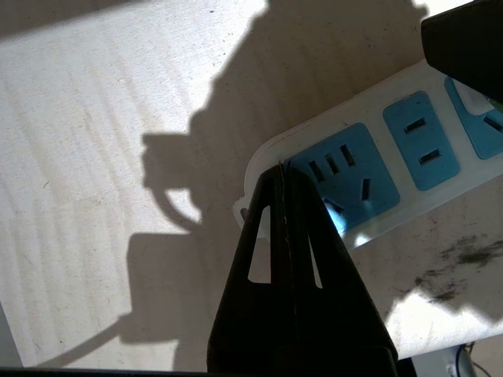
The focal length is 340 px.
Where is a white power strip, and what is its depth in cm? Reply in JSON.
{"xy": [361, 110], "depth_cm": 13.5}
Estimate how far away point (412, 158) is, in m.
0.132
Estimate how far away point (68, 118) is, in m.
0.155
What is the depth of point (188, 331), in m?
0.176
